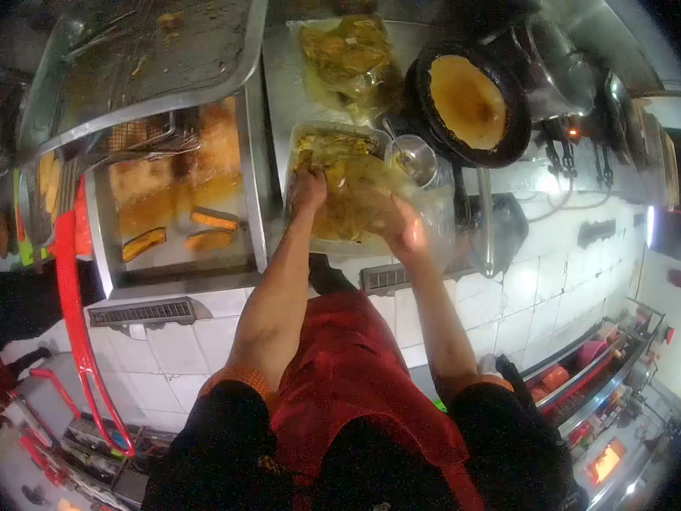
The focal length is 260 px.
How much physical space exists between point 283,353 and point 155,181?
448 millimetres

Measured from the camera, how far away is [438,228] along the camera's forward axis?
43.0cm

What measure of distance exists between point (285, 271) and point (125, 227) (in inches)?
16.49

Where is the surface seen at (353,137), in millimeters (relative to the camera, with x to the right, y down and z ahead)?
(34, -287, 595)

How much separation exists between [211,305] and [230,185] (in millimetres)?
1059

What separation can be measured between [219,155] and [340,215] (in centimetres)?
28.9

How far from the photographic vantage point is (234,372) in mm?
243

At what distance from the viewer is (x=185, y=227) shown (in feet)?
1.436

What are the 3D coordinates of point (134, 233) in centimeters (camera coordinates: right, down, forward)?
(-45.8, -5.0, 45.2)

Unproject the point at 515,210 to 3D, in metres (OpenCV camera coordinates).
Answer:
(0.739, -0.190, 0.913)

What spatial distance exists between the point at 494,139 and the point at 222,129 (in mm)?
598

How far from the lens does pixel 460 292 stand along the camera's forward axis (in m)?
1.527

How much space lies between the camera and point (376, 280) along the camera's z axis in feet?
4.699

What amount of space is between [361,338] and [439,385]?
7.42 inches

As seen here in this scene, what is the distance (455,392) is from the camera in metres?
0.368

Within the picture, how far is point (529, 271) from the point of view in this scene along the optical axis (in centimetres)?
161.1

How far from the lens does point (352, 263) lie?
1.354 meters

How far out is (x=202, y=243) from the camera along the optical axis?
1.492 ft
